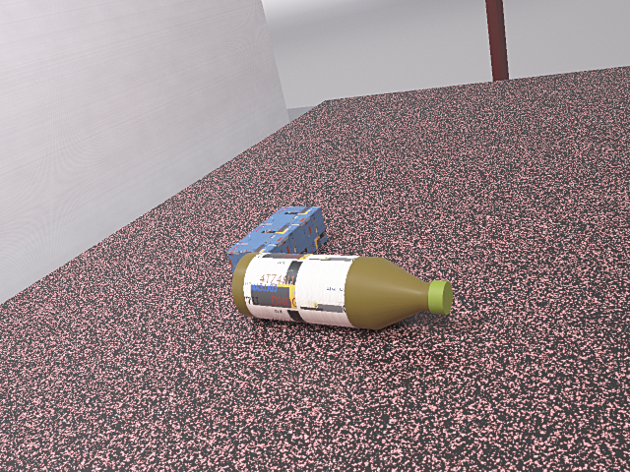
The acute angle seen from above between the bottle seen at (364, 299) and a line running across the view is 28 deg.
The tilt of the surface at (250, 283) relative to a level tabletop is 56 deg.
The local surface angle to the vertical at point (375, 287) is 37 deg.
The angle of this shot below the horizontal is 23 deg.
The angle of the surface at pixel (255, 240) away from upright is 90 deg.
